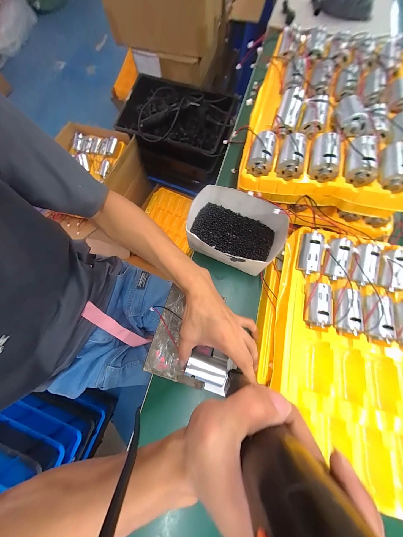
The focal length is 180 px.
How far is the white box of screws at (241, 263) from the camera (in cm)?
31.5
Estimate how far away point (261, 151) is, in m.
0.25
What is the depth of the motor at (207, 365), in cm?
27.5
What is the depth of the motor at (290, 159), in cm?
25.8
